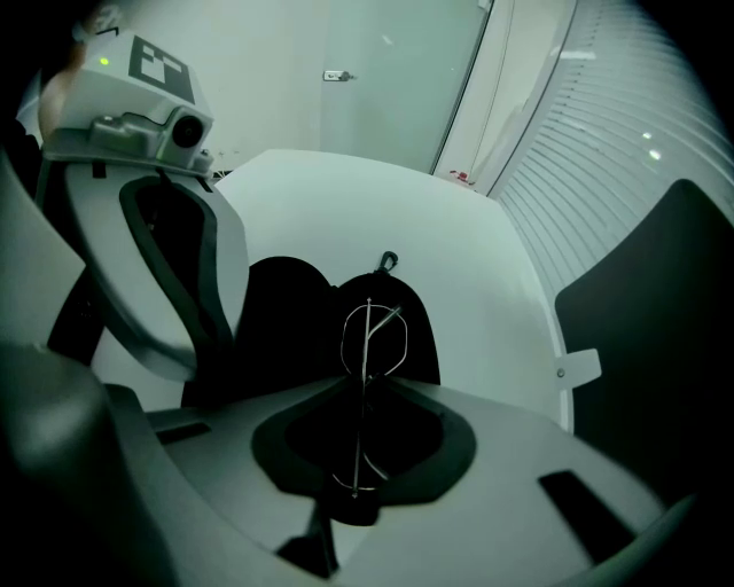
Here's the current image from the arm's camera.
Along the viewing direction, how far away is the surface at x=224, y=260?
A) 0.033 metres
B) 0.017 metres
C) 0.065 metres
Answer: C)
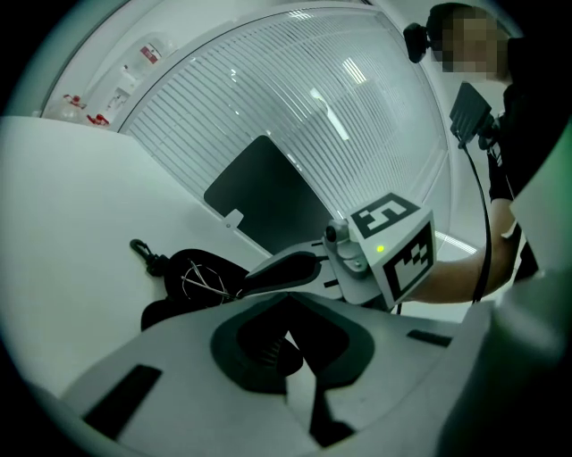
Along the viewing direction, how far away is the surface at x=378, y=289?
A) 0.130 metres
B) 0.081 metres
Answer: B)
